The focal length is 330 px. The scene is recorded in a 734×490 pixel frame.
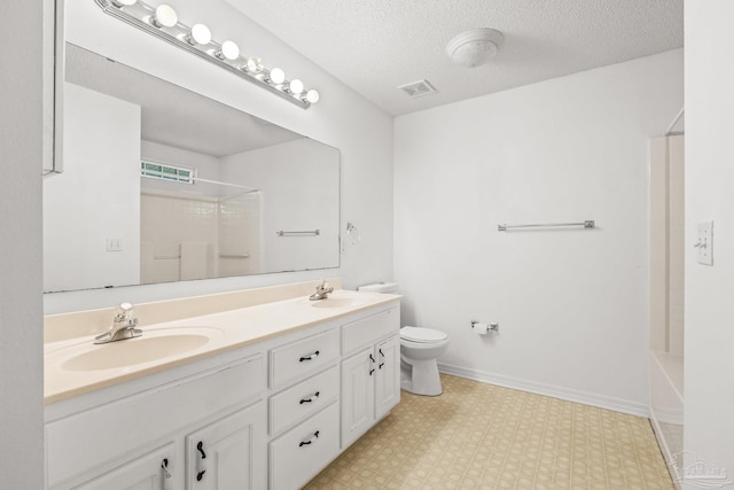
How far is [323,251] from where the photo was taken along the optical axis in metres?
2.35

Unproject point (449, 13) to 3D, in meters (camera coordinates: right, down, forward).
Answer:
(0.44, -1.25, 1.79)

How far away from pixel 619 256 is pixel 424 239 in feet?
4.64

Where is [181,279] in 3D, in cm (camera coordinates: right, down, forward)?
(-85, 16, 153)

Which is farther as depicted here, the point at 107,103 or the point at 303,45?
the point at 303,45

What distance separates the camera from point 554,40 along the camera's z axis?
6.61 feet

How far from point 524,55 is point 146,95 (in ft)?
7.18

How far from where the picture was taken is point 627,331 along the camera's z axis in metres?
2.23

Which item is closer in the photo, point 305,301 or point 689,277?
point 689,277

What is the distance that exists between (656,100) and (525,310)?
1623mm

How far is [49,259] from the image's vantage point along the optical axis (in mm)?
1149

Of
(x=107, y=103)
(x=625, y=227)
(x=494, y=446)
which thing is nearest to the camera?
(x=107, y=103)

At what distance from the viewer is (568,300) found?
7.93 feet

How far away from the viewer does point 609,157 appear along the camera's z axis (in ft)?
7.46

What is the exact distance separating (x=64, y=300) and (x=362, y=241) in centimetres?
189

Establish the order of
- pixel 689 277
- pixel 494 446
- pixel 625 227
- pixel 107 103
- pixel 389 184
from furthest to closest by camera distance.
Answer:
pixel 389 184
pixel 625 227
pixel 494 446
pixel 107 103
pixel 689 277

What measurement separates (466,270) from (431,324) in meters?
0.58

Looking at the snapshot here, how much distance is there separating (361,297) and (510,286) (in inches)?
49.5

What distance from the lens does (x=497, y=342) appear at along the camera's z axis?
8.79 feet

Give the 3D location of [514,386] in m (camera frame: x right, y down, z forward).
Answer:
(1.15, 1.10, 2.60)

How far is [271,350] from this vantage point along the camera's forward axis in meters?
1.28

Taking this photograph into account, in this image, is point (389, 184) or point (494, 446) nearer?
point (494, 446)

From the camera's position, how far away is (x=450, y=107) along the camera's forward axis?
2881mm
